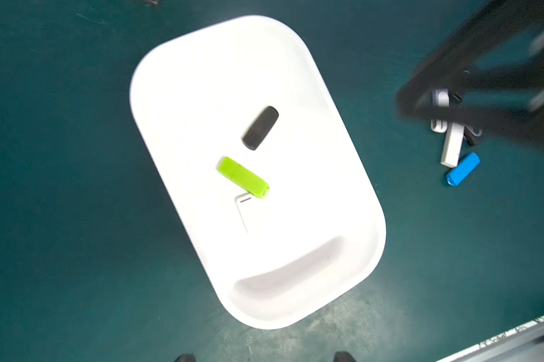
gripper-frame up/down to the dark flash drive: Up: 0.06 metres
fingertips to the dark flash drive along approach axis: 0.21 metres
